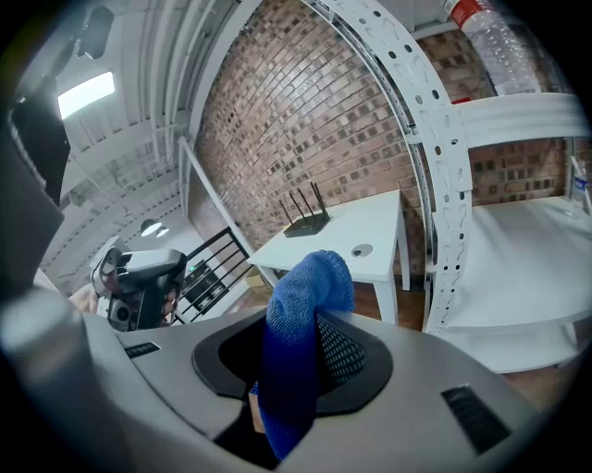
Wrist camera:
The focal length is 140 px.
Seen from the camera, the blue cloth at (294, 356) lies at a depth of 7 cm.
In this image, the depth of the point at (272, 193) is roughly 131 cm.
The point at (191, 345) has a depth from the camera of 4 cm.
